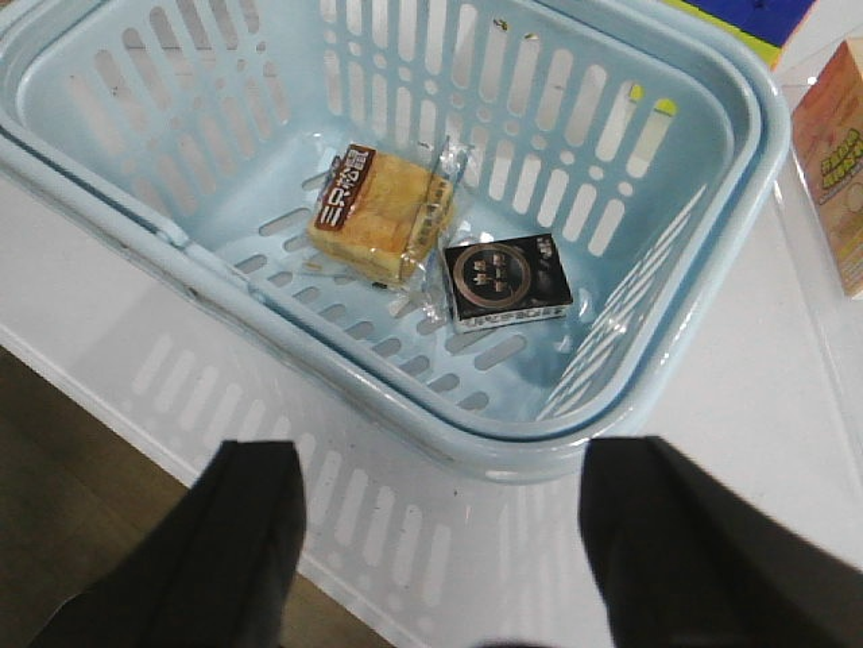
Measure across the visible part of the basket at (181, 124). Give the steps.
Physical size ≈ 23.8 cm
Edge pixels: (109, 240), (742, 240)
Apparent size = 742 − 109 = 633 px
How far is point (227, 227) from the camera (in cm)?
45.6
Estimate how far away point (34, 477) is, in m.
1.082
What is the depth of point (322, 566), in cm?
37.0
